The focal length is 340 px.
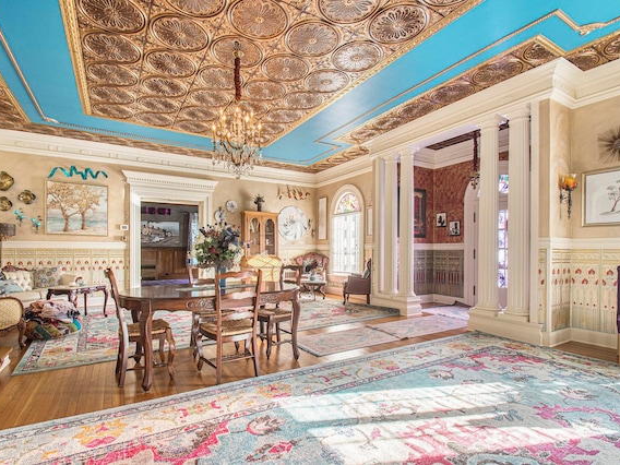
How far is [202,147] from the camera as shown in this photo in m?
7.61

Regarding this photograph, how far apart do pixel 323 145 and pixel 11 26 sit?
5281 mm

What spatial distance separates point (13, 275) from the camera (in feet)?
19.0

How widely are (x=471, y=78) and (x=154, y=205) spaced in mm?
10639

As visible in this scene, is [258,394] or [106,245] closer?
[258,394]

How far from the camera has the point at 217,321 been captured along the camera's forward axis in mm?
3119

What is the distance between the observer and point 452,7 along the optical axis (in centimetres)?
317

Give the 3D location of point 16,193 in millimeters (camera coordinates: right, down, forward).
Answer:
(-5671, -749, 6462)

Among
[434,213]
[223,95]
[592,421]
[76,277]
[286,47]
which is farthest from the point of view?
[434,213]

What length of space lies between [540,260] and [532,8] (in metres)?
2.85

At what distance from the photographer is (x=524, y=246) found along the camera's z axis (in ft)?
14.9

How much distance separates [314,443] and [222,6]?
3655 mm

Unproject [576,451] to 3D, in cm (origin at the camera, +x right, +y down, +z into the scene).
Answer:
(162, 133, 212)

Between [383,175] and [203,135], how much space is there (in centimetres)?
375

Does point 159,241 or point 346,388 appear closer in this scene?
point 346,388

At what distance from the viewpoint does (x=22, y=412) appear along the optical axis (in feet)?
8.39

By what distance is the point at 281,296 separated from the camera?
12.0 ft

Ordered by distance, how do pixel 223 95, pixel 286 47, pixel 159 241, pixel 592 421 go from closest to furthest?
pixel 592 421 → pixel 286 47 → pixel 223 95 → pixel 159 241

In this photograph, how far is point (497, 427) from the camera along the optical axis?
2.39 metres

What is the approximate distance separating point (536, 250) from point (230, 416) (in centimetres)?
412

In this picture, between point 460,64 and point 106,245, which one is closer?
point 460,64

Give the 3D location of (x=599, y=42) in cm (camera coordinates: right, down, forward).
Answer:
(309, -203, 371)

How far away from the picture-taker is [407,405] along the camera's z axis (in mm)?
2701
